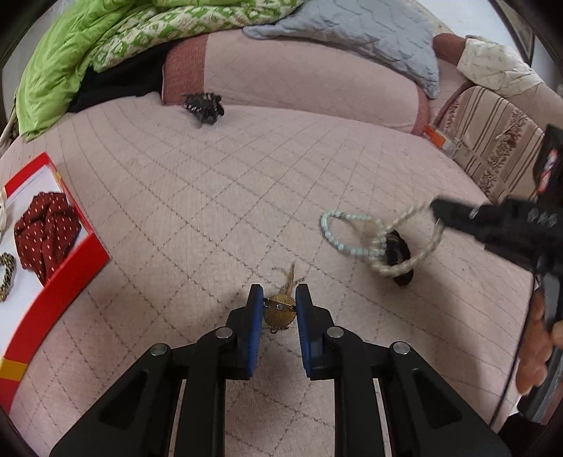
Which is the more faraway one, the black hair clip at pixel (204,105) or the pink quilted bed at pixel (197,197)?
black hair clip

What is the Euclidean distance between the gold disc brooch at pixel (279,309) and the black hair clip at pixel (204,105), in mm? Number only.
309

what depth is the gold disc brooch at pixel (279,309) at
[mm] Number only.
121

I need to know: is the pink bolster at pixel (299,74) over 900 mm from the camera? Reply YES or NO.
NO

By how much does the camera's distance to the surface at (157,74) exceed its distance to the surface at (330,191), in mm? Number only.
104

